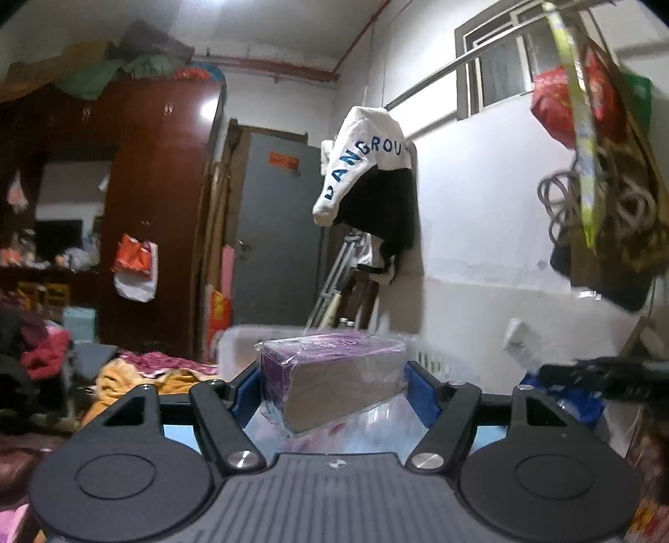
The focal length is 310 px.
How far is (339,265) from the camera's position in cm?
196.5

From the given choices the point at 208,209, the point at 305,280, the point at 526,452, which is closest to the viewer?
the point at 526,452

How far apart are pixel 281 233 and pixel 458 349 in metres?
1.957

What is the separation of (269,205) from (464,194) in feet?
6.090

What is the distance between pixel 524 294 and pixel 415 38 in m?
1.641

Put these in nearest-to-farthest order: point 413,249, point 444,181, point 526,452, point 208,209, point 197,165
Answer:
point 526,452 < point 444,181 < point 413,249 < point 197,165 < point 208,209

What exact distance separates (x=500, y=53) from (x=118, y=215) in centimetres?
257.9

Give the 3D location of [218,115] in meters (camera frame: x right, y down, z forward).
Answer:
(-0.971, -1.511, 2.151)

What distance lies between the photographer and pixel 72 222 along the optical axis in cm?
192.9

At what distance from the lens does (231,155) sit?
2.555m

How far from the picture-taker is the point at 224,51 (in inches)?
87.21

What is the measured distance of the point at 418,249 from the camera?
53.84 inches

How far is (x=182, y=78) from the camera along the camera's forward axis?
1825mm

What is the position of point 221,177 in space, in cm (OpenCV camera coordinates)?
(-99.5, -104.9, 248.7)

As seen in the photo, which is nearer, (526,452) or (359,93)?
(526,452)

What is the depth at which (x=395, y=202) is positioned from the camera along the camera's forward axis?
134.7cm

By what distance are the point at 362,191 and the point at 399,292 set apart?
525 millimetres

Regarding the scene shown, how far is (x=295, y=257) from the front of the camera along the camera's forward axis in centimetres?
272.1

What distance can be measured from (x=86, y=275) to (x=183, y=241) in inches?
34.52

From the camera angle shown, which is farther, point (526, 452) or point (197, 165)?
point (197, 165)

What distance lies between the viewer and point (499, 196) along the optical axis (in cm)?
91.4

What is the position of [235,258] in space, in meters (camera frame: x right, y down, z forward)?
(-0.832, -0.320, 2.525)

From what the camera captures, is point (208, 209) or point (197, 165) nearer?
point (197, 165)
